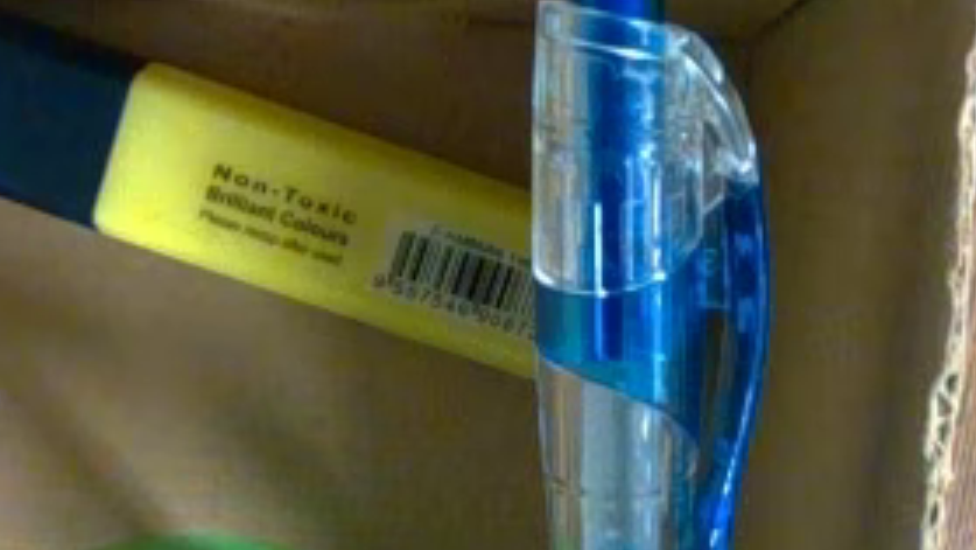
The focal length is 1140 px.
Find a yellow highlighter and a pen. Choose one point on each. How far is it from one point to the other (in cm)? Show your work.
Yellow highlighter: at (127, 145), depth ≈ 15.2 cm
Pen: at (648, 166), depth ≈ 7.0 cm
Offset in the image plane ≈ 7.1 cm
Depth offset = 15.2 − 7.0 = 8.2 cm
Total distance = √(offset in the image plane² + depth offset²) = √(7.1² + 8.2²) = 10.8 cm
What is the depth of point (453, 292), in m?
0.16
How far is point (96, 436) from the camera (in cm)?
17.6
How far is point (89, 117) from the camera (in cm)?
15.2
